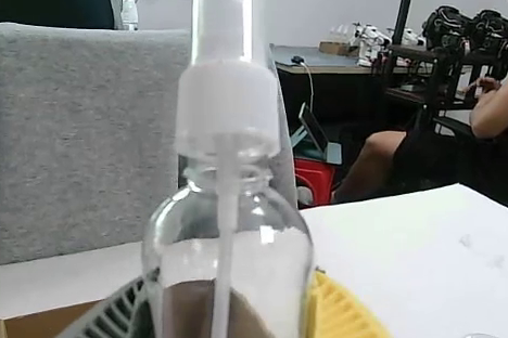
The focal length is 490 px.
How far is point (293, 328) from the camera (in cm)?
10.9
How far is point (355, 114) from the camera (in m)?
2.082
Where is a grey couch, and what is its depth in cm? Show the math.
Pixel: (0, 139)
Edge pixels: (29, 26), (29, 259)
Apparent span = 259 - 26 = 233 px
Real span ≈ 21.8 cm
Depth = focal length · real span / apparent span = 490 · 21.8 / 233 = 45.8 cm
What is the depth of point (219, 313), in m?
0.104
